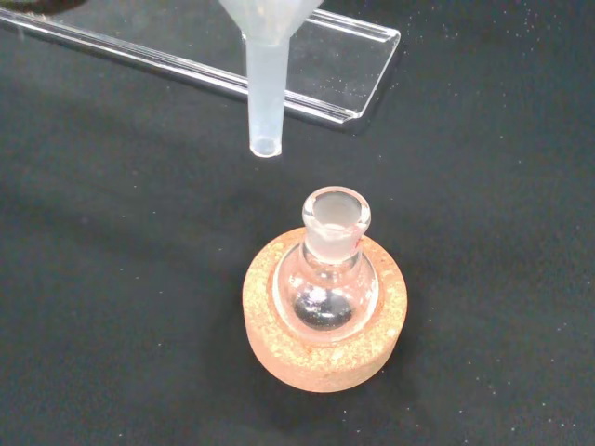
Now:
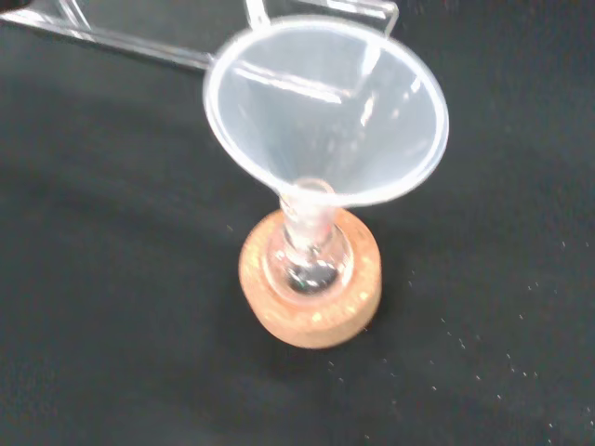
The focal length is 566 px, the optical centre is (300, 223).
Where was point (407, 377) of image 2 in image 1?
[434, 428]
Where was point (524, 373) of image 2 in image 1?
[561, 424]
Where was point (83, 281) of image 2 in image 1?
[40, 306]
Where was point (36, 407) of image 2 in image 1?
out of view
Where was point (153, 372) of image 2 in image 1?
[129, 420]
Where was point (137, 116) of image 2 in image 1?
[110, 121]
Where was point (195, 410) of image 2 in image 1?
out of view
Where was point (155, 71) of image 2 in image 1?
[132, 73]
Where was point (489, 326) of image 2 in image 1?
[519, 370]
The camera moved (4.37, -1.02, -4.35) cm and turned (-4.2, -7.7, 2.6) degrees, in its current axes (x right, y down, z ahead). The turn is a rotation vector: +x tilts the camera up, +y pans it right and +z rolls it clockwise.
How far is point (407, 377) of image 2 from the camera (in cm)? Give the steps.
Same point in image 1: (434, 428)
Lens distortion: small
Without the rotation = (434, 428) rotated by (4.2, 7.7, -2.6) degrees = (522, 382)
Parallax in x = 522 − 407 = 115 px
Pixels from centre = 522 − 300 = 222 px
Depth = (focal length × move right − pixels from centre × move ahead) ÷ parallax = (566 × 4.37 − 222 × (-4.35)) ÷ 115 = (2473.42 − (-965.7)) ÷ 115 = 3439.12 ÷ 115 = 29.9 cm
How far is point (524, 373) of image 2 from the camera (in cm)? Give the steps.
Same point in image 1: (561, 424)
Lens distortion: small
Without the rotation = (561, 424) rotated by (4.2, 7.7, -2.6) degrees = (661, 377)
Parallax in x = 661 − 524 = 137 px
Pixels from centre = 661 − 300 = 361 px
Depth = (focal length × move right − pixels from centre × move ahead) ÷ parallax = (566 × 4.37 − 361 × (-4.35)) ÷ 137 = (2473.42 − (-1570.35)) ÷ 137 = 4043.77 ÷ 137 = 29.5 cm
